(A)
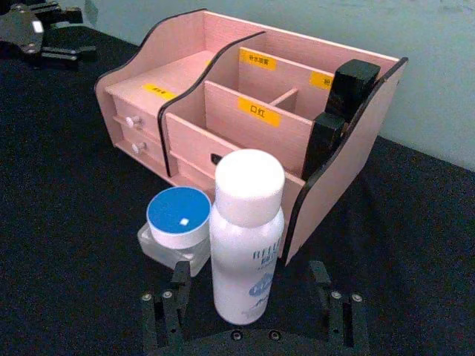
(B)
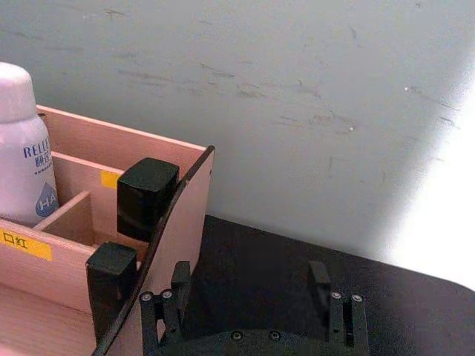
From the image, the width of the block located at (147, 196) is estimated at 3.3 centimetres.
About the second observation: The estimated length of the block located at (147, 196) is 5.3 centimetres.
